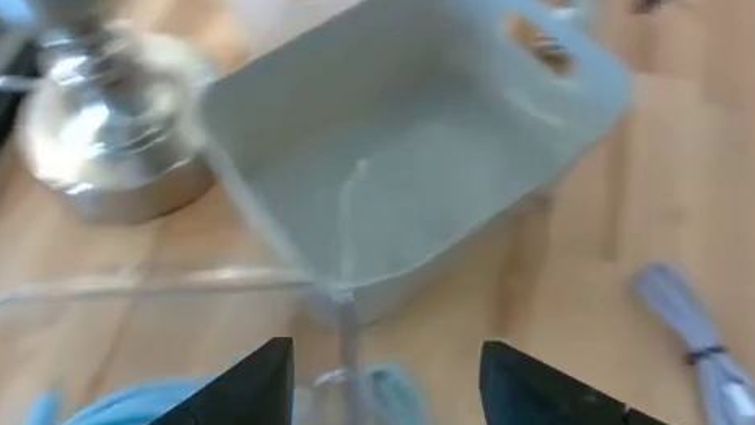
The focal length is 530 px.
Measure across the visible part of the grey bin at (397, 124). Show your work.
Physical span ≈ 15.2 cm
Opposite edges: (333, 18), (495, 216)
Span in the image = √((495 − 333)² + (216 − 18)²) = 256 px
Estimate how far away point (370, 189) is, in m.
0.331
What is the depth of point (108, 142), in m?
0.307
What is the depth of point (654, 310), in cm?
29.1
